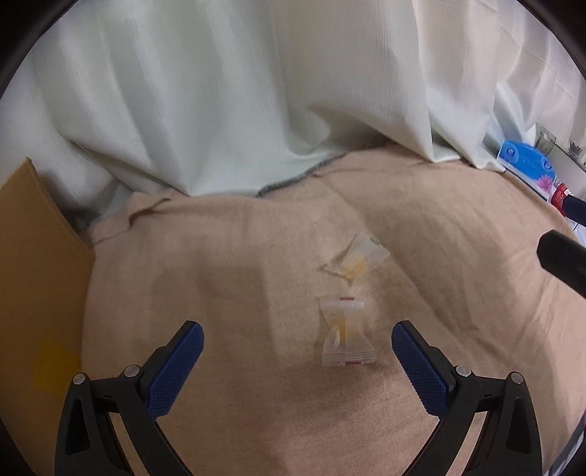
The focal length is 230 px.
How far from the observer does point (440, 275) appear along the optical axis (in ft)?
0.531

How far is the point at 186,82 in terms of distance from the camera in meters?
0.156

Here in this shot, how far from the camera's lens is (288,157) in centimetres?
27.3

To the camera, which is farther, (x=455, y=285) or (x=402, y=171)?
(x=402, y=171)

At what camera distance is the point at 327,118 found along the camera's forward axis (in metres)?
0.222

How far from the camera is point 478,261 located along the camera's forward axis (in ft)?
0.548

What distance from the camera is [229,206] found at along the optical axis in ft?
0.722

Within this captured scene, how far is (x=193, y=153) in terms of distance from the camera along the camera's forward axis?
21.5 cm

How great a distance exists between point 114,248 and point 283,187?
22.1 cm

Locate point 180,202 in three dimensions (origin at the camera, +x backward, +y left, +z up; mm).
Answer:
(-228, 133, 60)

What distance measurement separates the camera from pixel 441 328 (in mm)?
136

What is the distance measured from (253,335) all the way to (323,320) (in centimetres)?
4.9

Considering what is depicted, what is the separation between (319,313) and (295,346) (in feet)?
0.096

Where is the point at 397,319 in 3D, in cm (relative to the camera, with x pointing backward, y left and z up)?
(-14.6, -7.2, -4.7)

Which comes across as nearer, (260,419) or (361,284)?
(260,419)

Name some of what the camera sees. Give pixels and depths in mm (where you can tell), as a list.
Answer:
- pale curtain [275, 91]: 209 mm
- brown cardboard box [33, 278]
- beige blanket [256, 421]: 112 mm

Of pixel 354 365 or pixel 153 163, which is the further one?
pixel 153 163

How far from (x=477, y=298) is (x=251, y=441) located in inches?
8.01
